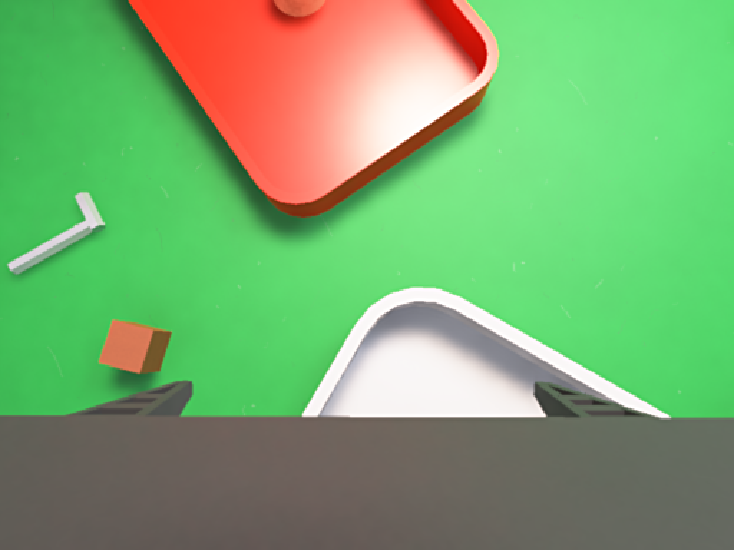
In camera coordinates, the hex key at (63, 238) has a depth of 0.275 m.
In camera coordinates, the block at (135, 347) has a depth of 0.249 m.
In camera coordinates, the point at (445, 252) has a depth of 0.275 m.
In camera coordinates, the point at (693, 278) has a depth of 0.268 m.
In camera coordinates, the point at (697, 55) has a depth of 0.289 m.
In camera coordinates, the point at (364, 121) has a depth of 0.285 m.
